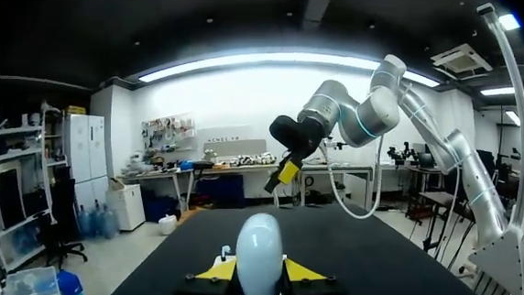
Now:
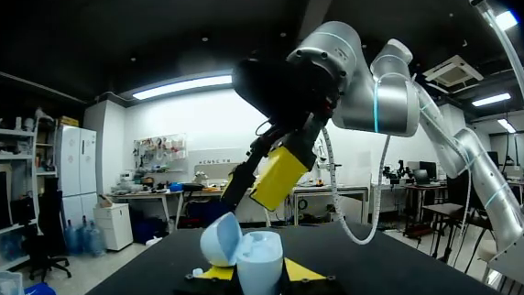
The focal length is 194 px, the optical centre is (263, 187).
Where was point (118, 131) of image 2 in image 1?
[126, 114]
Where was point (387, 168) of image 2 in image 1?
[392, 148]
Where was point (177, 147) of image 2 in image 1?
[186, 127]
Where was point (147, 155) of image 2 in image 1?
[156, 135]
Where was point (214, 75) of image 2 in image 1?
[221, 55]
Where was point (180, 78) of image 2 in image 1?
[186, 59]
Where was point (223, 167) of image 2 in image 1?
[232, 144]
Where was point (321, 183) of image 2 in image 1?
[327, 161]
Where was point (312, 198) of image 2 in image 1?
[318, 175]
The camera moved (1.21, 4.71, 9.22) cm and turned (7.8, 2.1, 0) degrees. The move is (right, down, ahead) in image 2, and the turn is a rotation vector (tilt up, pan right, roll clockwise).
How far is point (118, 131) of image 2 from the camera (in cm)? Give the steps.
In image 1: (126, 114)
Lens distortion: too large to triangulate
Estimated depth ≈ 287.9 cm
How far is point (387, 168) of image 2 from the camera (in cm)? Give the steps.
In image 1: (392, 148)
Lens distortion: too large to triangulate
Estimated depth ≈ 266.0 cm
